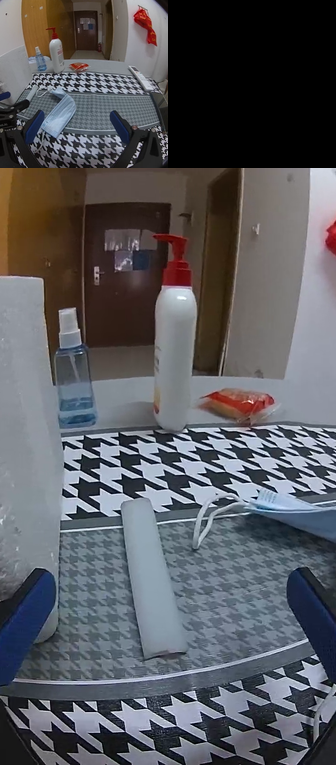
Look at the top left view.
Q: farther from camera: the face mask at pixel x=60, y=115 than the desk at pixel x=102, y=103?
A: No.
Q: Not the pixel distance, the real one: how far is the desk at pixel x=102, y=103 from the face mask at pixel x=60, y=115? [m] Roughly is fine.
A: About 0.11 m.
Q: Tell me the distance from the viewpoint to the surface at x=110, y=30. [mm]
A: About 2015 mm.
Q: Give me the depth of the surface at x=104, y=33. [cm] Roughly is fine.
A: About 242 cm.
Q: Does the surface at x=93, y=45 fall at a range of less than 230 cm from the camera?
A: No.
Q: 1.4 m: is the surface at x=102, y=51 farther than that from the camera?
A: Yes.
